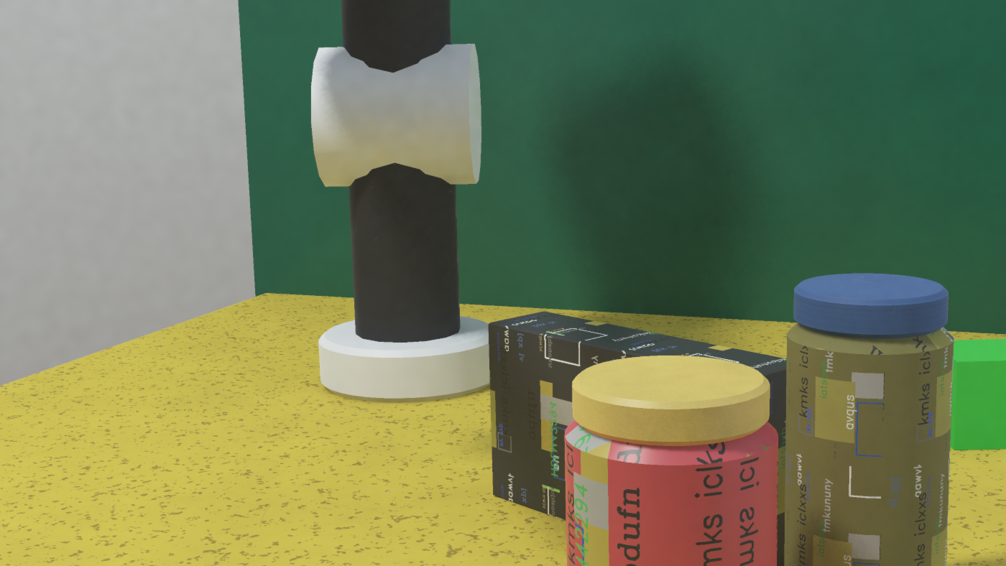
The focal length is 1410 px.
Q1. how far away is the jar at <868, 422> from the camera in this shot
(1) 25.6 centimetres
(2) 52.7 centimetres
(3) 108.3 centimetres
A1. 2

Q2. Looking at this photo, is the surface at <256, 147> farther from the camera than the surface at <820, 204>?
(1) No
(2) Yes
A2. 2

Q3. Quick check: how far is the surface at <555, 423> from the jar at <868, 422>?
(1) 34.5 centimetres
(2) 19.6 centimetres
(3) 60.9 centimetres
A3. 2

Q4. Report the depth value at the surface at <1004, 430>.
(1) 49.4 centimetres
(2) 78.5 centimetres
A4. 2

